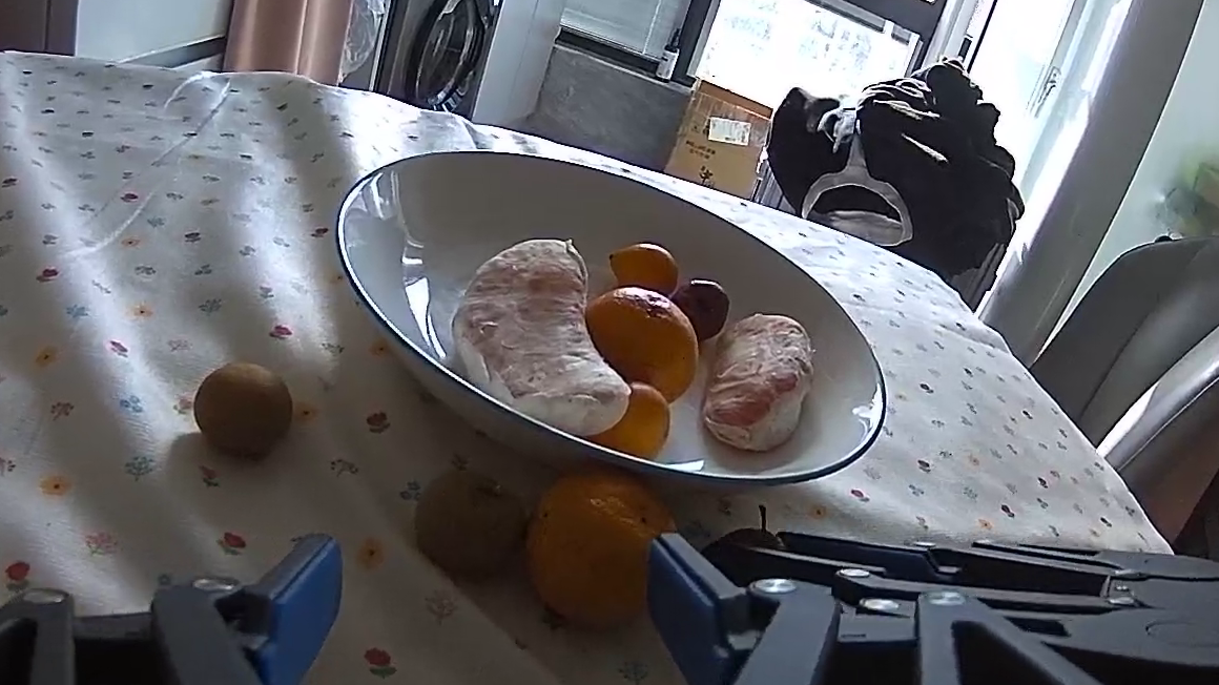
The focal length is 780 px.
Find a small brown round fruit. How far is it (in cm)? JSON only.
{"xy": [241, 409], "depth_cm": 20.1}
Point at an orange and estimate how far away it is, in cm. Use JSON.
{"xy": [597, 523], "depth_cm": 17.9}
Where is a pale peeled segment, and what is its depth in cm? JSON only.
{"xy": [520, 338], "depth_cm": 24.3}
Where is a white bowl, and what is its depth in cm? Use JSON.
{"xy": [415, 229], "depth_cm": 29.7}
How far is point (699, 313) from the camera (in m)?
0.31
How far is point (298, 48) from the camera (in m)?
1.15
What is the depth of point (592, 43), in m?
2.71
